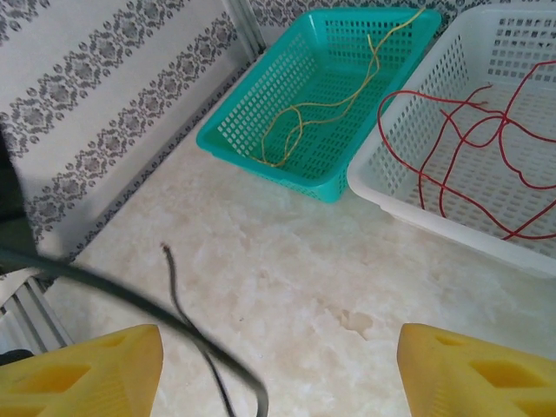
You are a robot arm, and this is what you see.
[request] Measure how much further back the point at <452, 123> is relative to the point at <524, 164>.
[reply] 7.0 centimeters
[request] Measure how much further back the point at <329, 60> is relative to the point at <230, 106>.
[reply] 10.0 centimeters
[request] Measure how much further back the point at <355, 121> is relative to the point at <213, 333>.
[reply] 10.5 centimeters
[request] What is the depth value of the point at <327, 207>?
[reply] 51.4 centimeters
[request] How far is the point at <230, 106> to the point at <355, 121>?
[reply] 21.2 centimeters
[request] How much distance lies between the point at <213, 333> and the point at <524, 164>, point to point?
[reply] 46.5 centimeters
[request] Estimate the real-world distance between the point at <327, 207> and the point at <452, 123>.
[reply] 22.1 centimeters
